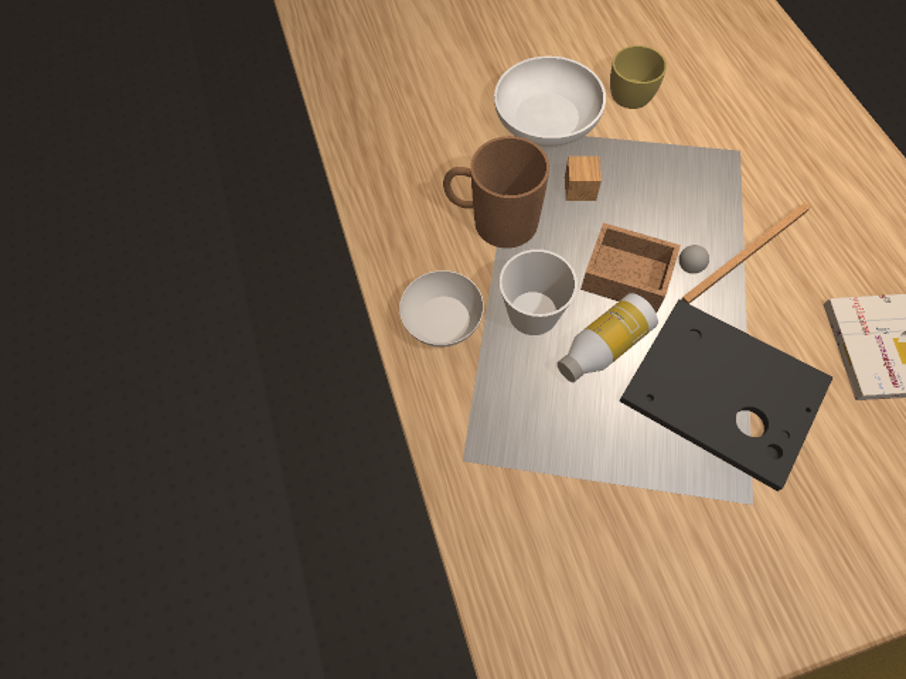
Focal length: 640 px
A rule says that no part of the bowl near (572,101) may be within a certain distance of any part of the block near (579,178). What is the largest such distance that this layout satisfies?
about 1.3 inches
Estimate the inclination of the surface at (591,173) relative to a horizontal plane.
about 1°
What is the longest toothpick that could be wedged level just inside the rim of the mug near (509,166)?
about 3.4 inches
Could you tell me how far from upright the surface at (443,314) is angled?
about 90°
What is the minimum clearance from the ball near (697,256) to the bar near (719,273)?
about 0.4 inches
